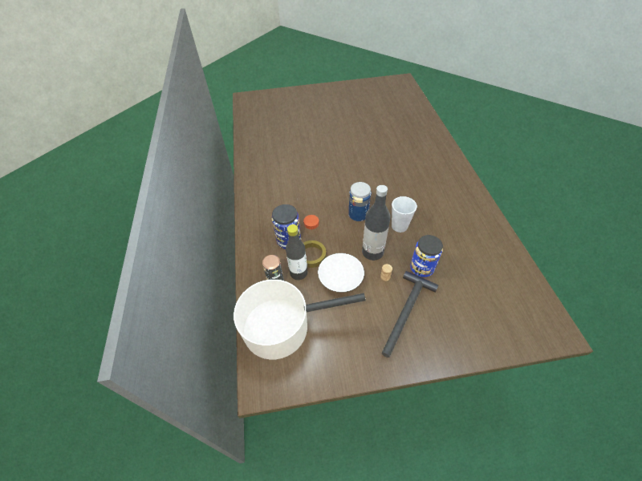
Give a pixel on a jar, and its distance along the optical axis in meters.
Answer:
(426, 256), 1.078 meters

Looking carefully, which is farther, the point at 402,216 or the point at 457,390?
the point at 457,390

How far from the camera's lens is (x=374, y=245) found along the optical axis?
1.15 metres

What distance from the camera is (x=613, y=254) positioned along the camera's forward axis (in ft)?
6.73

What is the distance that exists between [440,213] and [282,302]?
27.01 inches

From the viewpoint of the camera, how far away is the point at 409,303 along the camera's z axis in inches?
42.52

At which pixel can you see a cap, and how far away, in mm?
[311,222], 1304 mm

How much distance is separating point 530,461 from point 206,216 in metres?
1.65

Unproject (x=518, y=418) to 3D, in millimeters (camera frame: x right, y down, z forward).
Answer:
(861, 777, 1536)

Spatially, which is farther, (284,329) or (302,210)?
(302,210)

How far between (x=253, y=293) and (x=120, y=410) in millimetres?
1084

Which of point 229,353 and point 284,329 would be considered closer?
point 284,329

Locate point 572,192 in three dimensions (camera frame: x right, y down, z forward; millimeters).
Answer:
(1687, -320, 2367)

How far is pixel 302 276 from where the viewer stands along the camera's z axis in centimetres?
116.6

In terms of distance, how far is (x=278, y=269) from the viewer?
1.07 meters

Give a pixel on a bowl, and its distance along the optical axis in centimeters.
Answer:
(341,272), 118.0 centimeters

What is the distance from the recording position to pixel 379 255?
3.931ft

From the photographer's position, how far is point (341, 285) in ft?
3.77

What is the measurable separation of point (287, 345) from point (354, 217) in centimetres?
55.2

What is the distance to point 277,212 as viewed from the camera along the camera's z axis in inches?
45.73

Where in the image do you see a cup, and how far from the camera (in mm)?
[402,219], 1217 mm
